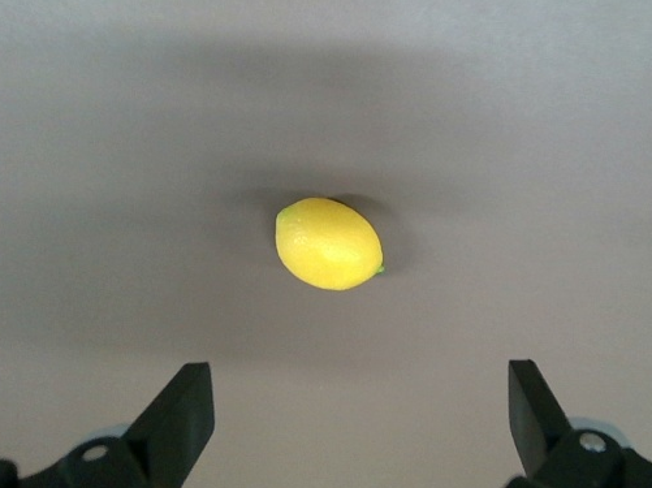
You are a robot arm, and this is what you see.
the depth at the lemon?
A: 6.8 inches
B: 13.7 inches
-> B
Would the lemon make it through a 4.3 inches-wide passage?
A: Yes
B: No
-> A
